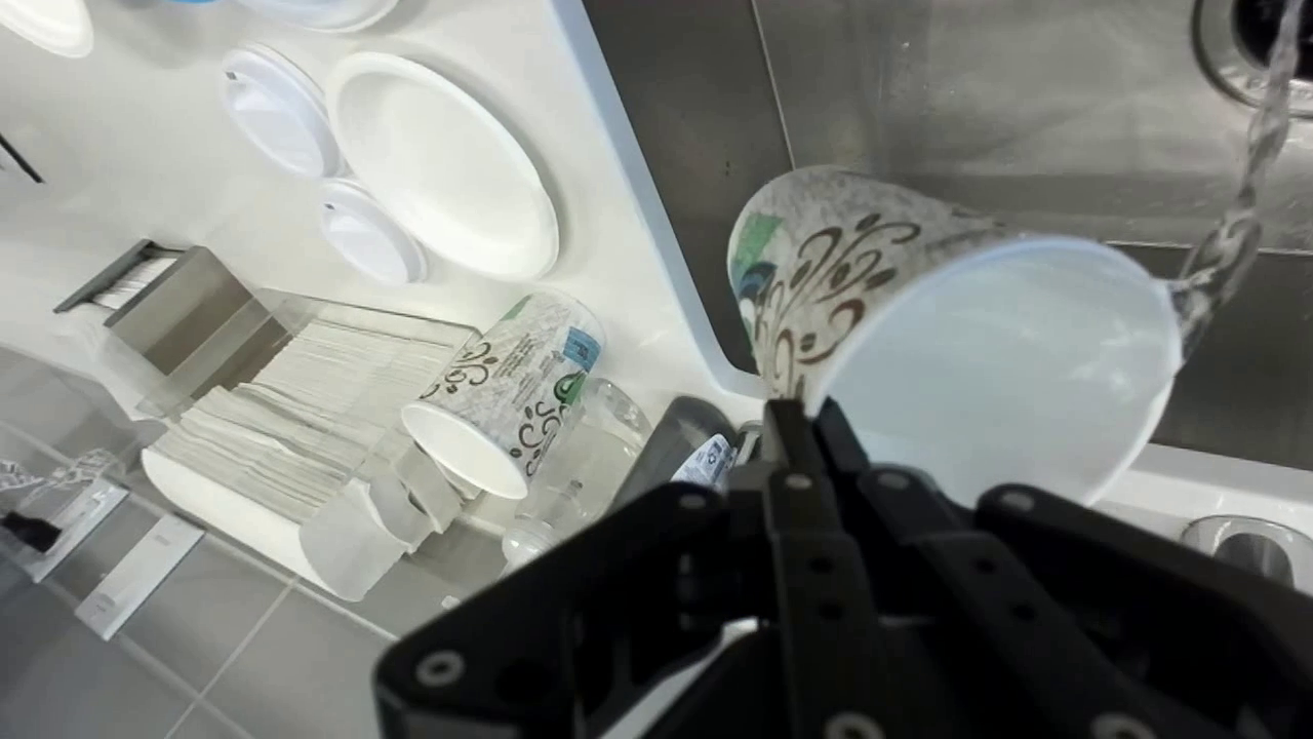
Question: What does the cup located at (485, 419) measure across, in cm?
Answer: about 7.2 cm

